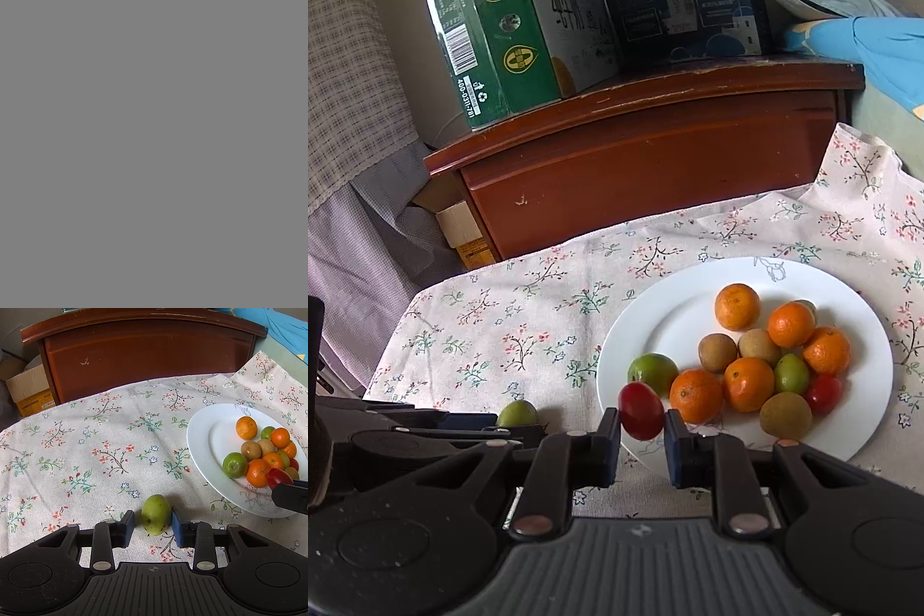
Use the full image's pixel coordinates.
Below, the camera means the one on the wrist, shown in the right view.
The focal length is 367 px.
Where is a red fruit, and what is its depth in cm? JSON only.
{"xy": [641, 411], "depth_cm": 13.9}
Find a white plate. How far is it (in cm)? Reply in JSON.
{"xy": [645, 340], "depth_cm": 27.5}
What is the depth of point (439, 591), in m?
0.036
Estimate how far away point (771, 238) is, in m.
0.342
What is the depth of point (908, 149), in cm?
23.1
